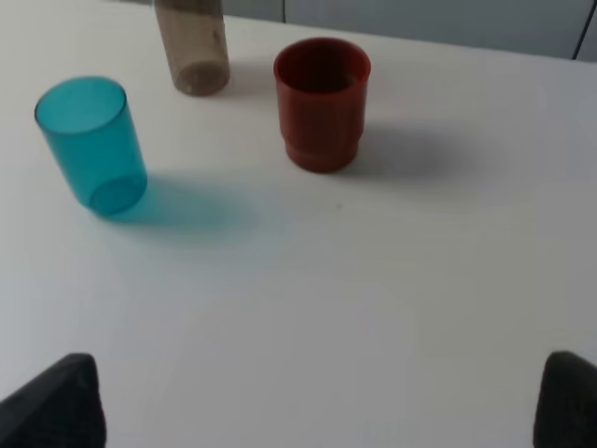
From one end to the other, the red cup seen at 322,104 is roughly 0.117 m.
Edge to edge, the red cup seen at 322,104 spans 0.077 m.
The distance separating the red cup seen at 322,104 and the teal cup seen at 91,144 is roughly 0.181 m.
